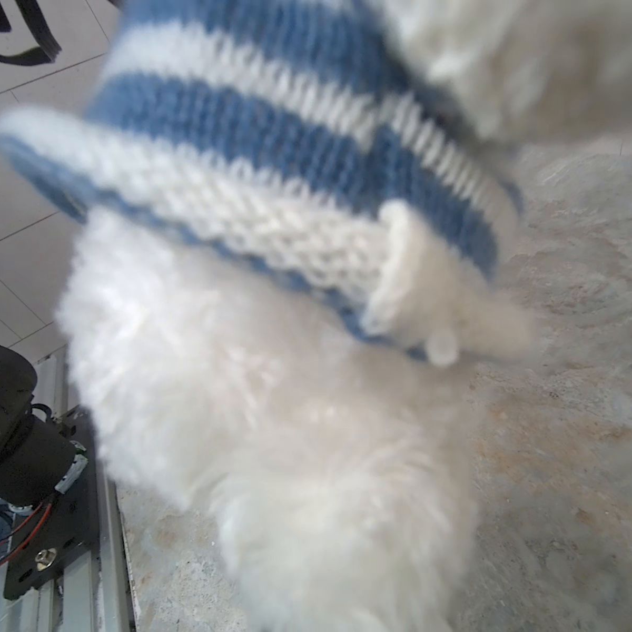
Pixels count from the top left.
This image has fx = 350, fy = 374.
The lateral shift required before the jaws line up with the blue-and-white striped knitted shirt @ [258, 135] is 1.0 centimetres to the left.
